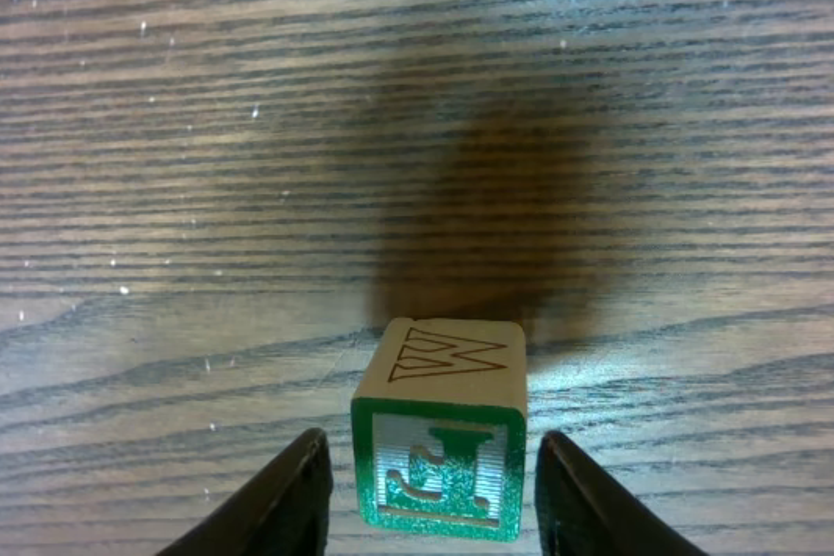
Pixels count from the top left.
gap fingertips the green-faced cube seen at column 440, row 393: 18 mm.
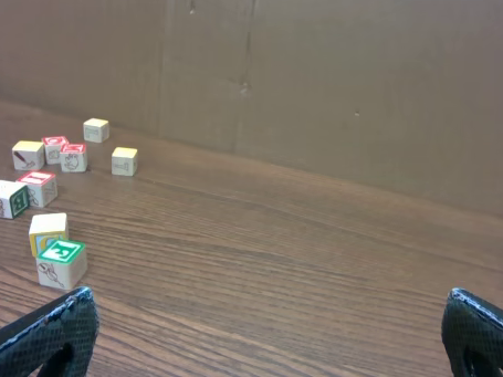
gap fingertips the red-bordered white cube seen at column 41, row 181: 405 mm.
